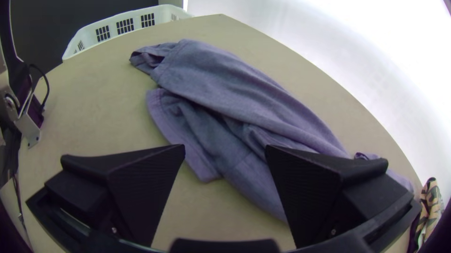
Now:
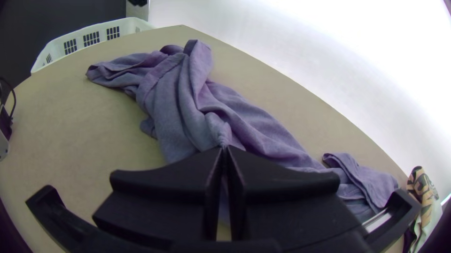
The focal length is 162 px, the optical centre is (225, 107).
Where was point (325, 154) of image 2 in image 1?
[357, 153]
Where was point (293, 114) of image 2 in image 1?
[331, 111]
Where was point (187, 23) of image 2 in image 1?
[225, 12]
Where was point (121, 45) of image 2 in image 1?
[161, 33]
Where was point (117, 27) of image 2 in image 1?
[151, 14]
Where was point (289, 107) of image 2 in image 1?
[327, 105]
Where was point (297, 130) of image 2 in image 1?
[334, 127]
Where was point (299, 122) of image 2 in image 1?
[336, 120]
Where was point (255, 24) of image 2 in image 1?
[295, 18]
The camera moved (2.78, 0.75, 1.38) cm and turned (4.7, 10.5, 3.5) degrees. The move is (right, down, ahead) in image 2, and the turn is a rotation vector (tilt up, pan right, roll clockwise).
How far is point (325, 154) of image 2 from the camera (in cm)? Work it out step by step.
Same point in image 1: (357, 153)
Lens distortion: too large to triangulate
Estimated depth ~ 20.8 cm
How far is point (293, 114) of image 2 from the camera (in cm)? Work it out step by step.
Same point in image 1: (331, 111)
Lens distortion: too large to triangulate
Estimated depth ~ 27.8 cm
